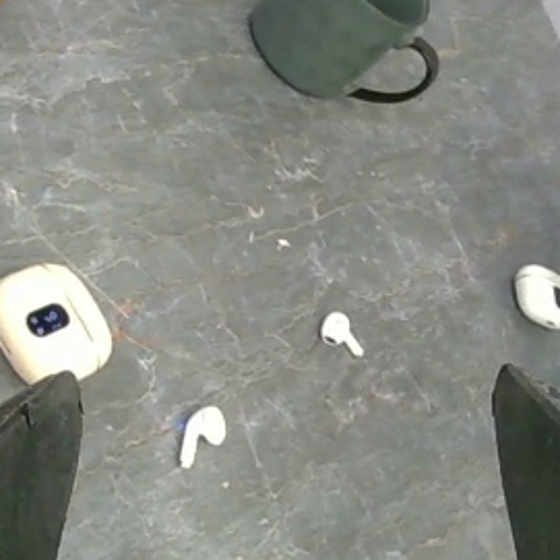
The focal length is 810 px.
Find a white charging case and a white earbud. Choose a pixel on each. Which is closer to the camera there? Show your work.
White charging case: pixel (48, 327), depth ~ 33.4 cm
White earbud: pixel (205, 422), depth ~ 37.9 cm
Comparison: 33.4 < 37.9
Answer: white charging case
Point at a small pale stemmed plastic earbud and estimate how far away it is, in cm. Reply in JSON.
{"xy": [337, 333], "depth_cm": 46.1}
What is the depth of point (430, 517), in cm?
45.6
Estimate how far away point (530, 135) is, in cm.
74.3
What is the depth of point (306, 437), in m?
0.426
